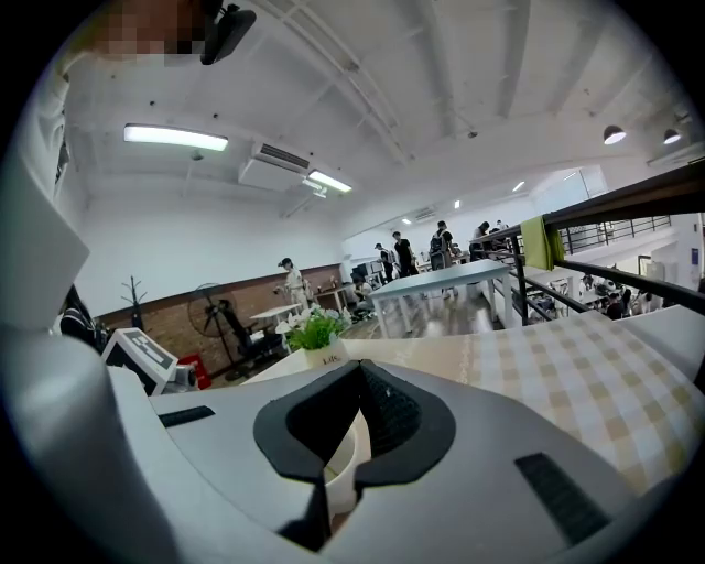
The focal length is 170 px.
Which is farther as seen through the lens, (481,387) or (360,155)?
(360,155)

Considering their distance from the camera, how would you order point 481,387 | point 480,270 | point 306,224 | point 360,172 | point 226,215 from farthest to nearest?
point 306,224, point 360,172, point 226,215, point 480,270, point 481,387

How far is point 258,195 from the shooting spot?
116.31 inches

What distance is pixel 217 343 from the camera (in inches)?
83.05

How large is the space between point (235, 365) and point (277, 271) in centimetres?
194.5

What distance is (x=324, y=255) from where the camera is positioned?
4.518 metres

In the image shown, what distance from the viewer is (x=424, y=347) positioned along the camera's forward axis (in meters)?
0.415

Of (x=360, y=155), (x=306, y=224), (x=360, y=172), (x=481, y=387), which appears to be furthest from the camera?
(x=306, y=224)

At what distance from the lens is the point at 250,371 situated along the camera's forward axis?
6.425 ft

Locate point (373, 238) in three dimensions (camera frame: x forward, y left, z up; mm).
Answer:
(5796, -604, 1495)

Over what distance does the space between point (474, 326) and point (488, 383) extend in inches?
74.95

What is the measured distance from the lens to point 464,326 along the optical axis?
5.870 feet

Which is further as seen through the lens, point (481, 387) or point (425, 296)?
point (425, 296)

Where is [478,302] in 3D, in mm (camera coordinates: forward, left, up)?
(2308, -1948, -353)

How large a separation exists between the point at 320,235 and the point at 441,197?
3300 millimetres

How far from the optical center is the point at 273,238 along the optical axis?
10.882 ft

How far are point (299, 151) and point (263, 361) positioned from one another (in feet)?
11.605

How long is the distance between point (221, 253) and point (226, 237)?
0.326 metres

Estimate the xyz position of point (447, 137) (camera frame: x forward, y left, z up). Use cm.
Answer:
(284.4, -209.8, 331.9)

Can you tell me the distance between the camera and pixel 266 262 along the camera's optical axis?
10.212 ft

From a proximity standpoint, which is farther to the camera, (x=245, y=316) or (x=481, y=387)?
(x=245, y=316)

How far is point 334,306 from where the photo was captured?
14.678 ft

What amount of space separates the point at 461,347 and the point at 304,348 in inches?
16.20
